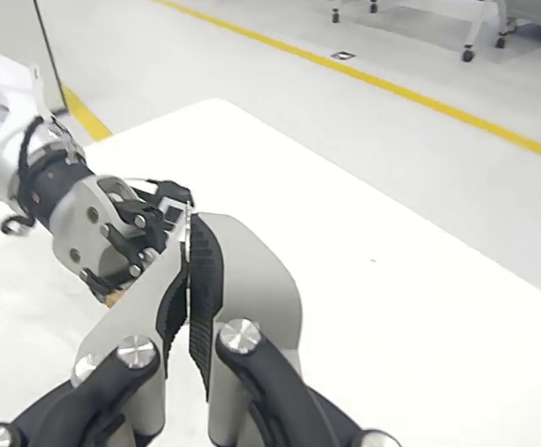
Tell me how far it is between point (520, 341) and point (288, 101).
(1) 14.3 feet (2) 9.8 feet (3) 4.7 feet (4) 6.8 feet
(4)
Give me the depth of point (431, 85).
(1) 4.1 feet (2) 2.2 feet (3) 15.1 feet (4) 7.9 feet
(4)
Of point (397, 181) and point (497, 399), which sits deeper in the scene?
(1) point (397, 181) (2) point (497, 399)
(1)
depth from camera for point (30, 293)
(1) 1.3 feet (2) 0.4 feet (3) 0.7 feet (4) 2.3 feet
(1)
If I'm looking through this camera, how far away is point (485, 209)?
(1) 5.4 feet (2) 3.4 feet
(1)
